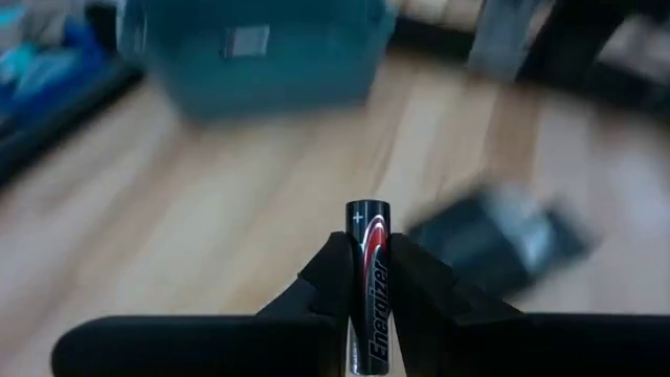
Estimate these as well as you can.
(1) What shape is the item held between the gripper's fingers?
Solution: It is a slim cylinder.
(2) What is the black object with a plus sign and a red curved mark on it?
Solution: It is an Energizer battery.
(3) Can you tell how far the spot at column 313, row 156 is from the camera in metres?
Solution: 0.278
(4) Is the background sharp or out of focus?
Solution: Out of focus
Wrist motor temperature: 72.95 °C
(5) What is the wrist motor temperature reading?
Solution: 72.95 °C
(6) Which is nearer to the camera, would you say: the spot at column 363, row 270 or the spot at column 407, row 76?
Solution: spot at column 363, row 270
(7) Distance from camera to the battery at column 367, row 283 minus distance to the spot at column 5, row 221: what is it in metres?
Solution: -0.140
